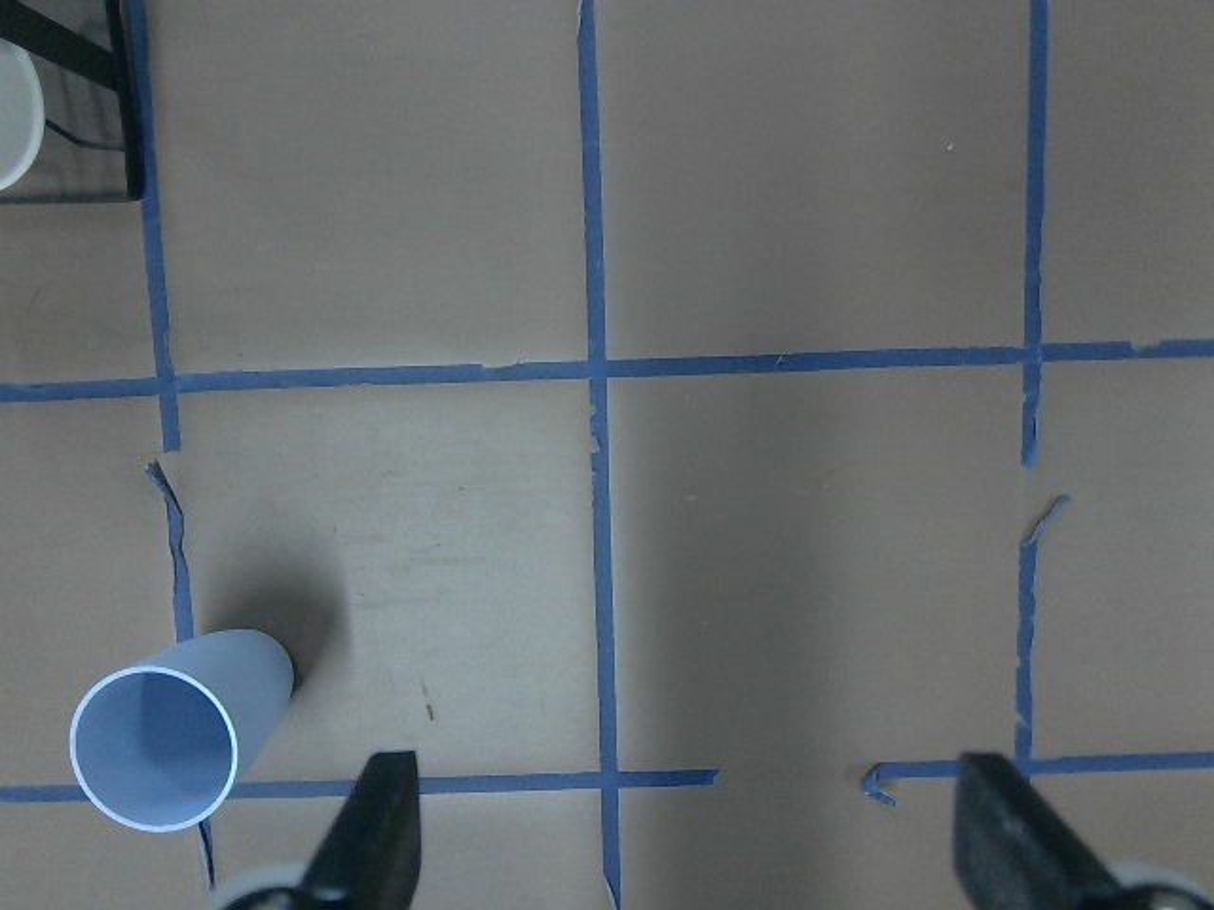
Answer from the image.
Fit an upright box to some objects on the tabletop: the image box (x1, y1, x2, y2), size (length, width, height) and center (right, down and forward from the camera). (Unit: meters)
light blue cup: [68, 629, 294, 832], [0.083, 0.080, 0.106], [-0.211, 0.130, 0.463] m

